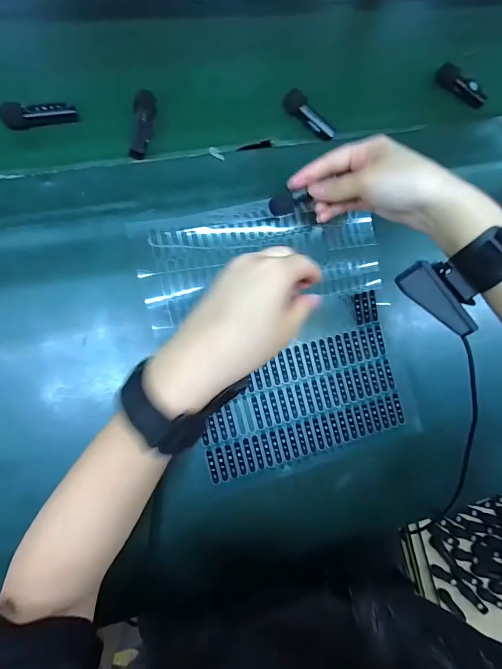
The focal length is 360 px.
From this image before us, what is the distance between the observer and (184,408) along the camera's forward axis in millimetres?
194

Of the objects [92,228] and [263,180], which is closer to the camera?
[92,228]

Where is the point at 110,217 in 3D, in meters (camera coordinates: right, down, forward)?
(-0.128, -0.106, 0.325)

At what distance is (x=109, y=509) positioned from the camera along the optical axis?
0.732 feet

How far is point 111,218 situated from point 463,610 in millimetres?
882

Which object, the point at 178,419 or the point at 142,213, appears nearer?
the point at 178,419

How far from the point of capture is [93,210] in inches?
12.78

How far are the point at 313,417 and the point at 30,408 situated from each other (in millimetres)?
265

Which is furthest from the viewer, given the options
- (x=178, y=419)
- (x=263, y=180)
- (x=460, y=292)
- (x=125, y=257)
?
(x=263, y=180)

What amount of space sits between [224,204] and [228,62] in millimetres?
205

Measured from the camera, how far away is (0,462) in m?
0.318

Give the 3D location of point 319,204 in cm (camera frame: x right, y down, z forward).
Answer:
(6.2, -11.7, 32.0)

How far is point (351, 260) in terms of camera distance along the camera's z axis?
36.3cm

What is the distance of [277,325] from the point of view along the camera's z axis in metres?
0.209

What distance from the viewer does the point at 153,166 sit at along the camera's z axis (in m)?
0.342

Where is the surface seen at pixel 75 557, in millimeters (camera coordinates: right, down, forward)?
(-109, 139, 219)

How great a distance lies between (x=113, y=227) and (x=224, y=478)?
0.829ft

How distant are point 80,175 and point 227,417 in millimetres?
264

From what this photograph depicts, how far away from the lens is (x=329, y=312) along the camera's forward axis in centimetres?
36.2

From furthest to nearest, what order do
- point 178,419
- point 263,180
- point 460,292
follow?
point 263,180 → point 460,292 → point 178,419

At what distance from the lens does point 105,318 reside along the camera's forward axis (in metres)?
0.316

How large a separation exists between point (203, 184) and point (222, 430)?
0.777 feet

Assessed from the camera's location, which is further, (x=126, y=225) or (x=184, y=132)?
(x=184, y=132)
